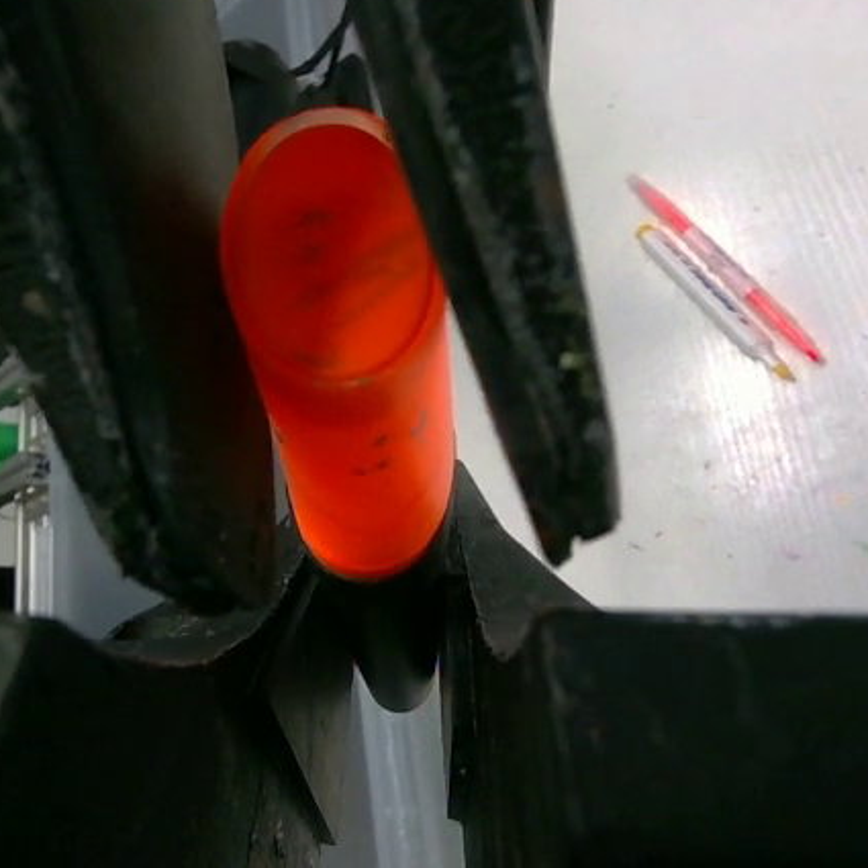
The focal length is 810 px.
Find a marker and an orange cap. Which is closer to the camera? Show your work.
Marker: at (703, 291), depth ~ 40.2 cm
Orange cap: at (331, 270), depth ~ 7.0 cm
Comparison: 7.0 < 40.2
Closer to the camera: orange cap
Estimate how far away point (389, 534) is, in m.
0.091
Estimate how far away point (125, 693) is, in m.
0.034
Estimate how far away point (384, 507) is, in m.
0.088
